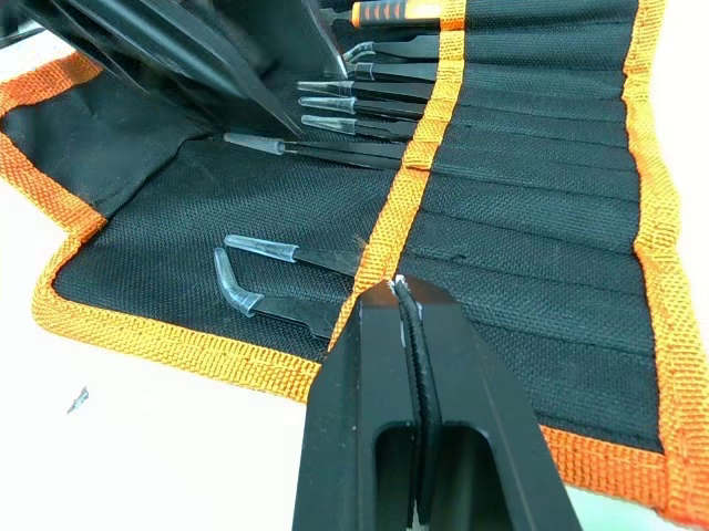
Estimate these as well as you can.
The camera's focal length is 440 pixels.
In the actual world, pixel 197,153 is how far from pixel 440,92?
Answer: 0.090 metres
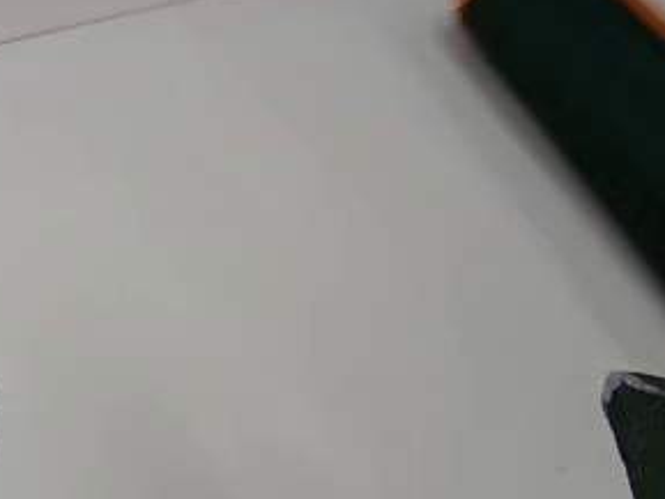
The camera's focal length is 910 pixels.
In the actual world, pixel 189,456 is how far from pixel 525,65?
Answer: 0.187 metres
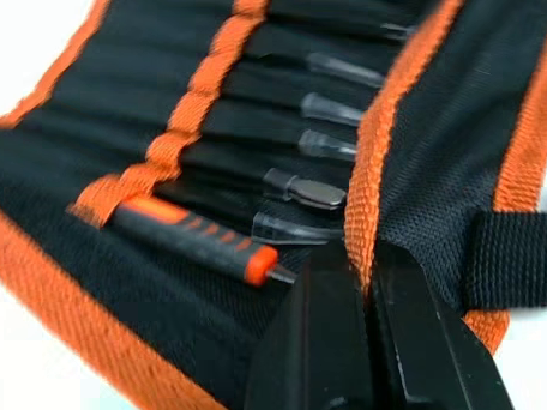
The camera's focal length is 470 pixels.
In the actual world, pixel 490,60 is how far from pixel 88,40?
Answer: 0.134 metres
